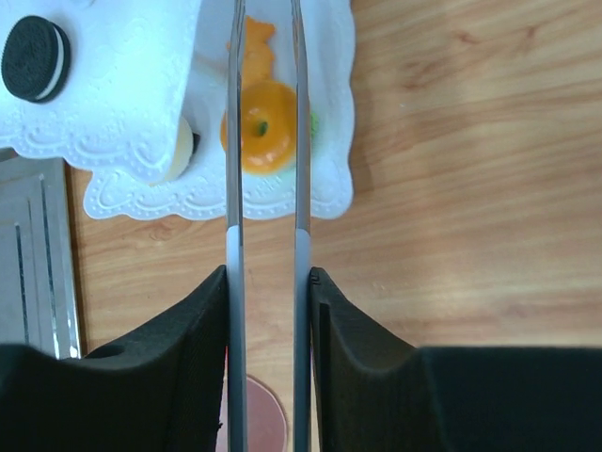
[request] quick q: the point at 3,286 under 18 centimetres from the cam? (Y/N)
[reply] N.
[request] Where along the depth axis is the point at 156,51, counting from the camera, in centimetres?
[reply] About 18.8 centimetres.
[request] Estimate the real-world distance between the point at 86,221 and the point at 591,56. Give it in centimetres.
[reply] I get 42.3 centimetres.
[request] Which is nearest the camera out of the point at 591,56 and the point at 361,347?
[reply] Looks like the point at 361,347.
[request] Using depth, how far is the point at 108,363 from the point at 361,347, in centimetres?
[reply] About 4.4 centimetres.
